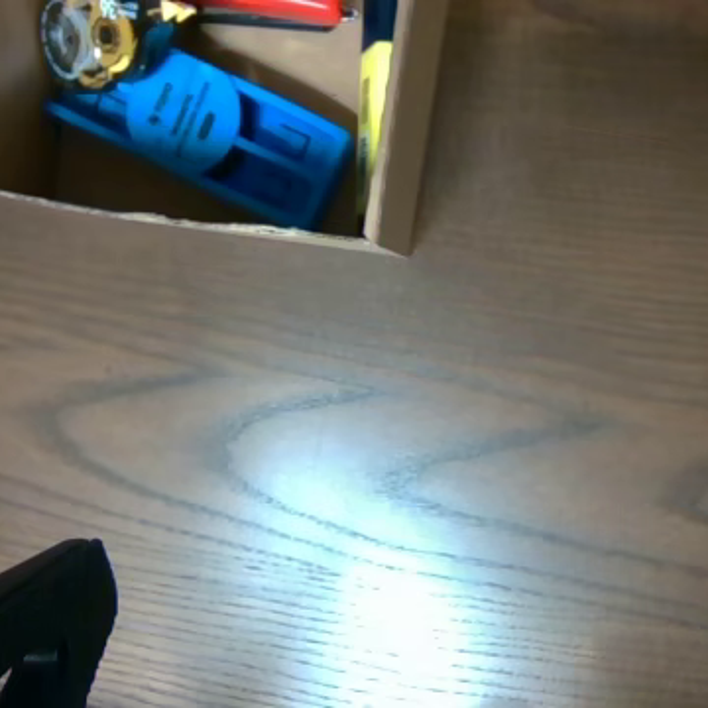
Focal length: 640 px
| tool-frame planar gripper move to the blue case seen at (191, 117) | Left 10 centimeters and up 5 centimeters. |
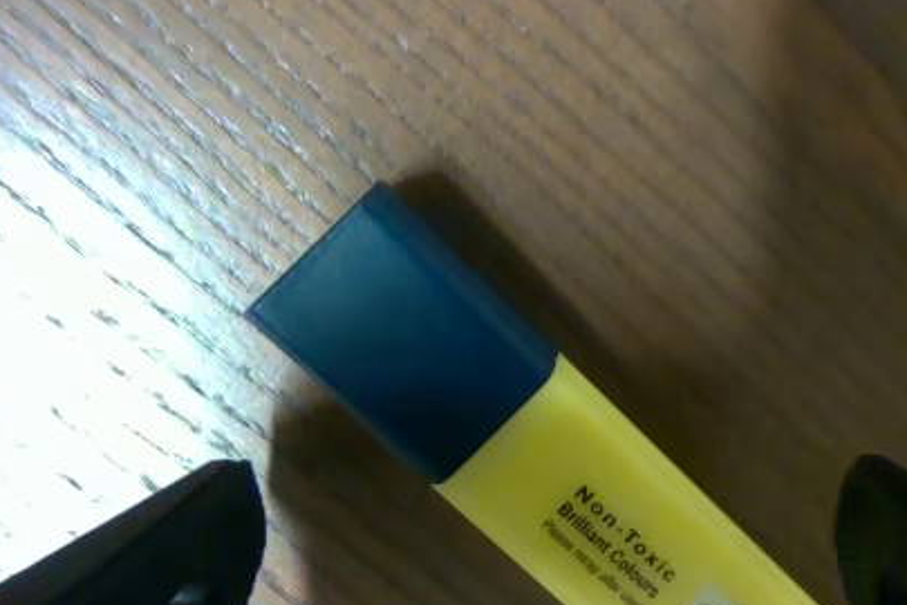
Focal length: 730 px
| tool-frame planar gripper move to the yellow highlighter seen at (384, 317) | Left 2 centimeters and up 3 centimeters. |
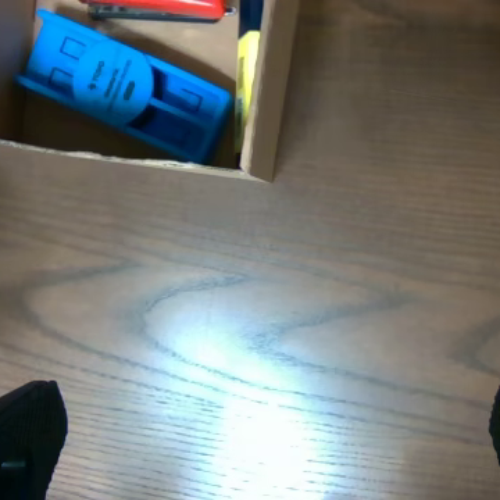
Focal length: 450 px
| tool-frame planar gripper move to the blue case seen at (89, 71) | Left 12 centimeters and up 5 centimeters. |
